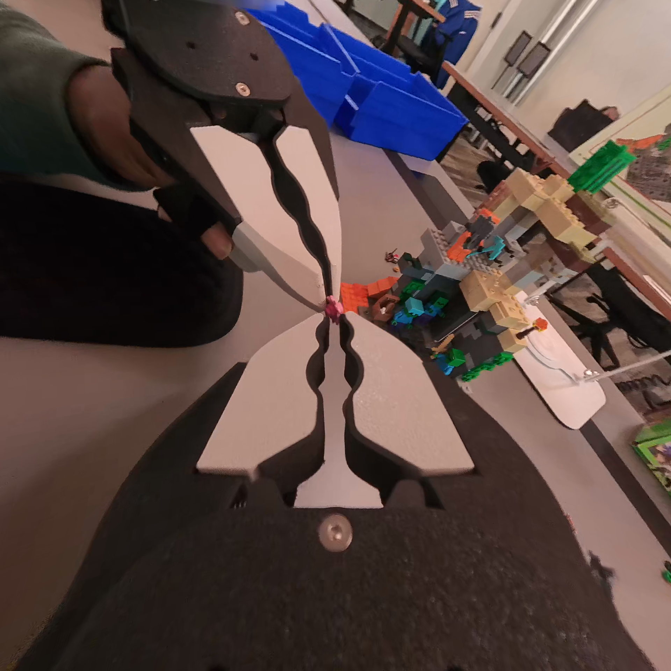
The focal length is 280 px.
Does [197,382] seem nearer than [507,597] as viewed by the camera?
No

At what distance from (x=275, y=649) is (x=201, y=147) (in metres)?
0.148

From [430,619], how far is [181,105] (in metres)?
0.169

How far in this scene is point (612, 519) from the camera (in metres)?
0.300

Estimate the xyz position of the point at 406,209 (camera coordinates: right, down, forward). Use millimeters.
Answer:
(125, -222, 495)

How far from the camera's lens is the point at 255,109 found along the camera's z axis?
5.31 inches

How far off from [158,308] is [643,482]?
57.9cm

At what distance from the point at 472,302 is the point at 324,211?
165 mm

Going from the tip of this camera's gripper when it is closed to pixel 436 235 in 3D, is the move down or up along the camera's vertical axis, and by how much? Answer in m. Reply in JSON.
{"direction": "up", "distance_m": 0.083}

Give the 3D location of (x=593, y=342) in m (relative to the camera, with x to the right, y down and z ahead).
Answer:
(1.745, 0.046, 1.906)

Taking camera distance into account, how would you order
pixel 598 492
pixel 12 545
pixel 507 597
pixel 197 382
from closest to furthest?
1. pixel 507 597
2. pixel 12 545
3. pixel 197 382
4. pixel 598 492

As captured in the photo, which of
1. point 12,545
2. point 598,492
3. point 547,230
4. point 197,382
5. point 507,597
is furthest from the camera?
point 598,492

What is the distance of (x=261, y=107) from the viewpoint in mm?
135

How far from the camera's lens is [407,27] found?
132.97 inches

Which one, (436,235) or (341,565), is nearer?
(341,565)

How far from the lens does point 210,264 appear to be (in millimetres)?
236

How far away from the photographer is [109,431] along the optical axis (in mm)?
165

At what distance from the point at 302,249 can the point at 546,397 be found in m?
0.387

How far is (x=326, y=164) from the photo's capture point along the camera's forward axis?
0.494 ft

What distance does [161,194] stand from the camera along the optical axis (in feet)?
0.432

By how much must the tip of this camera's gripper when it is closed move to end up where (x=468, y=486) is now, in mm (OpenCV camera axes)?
(28, 41, -84)

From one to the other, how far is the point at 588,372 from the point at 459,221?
1.134 feet

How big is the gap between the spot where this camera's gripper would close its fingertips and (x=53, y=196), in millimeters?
238

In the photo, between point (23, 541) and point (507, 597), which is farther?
point (23, 541)

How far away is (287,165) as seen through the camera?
13.5 centimetres

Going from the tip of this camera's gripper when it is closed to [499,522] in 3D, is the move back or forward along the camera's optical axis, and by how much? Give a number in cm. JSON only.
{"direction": "back", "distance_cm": 8.9}

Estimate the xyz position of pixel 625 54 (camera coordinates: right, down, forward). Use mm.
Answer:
(3238, -3140, 3148)
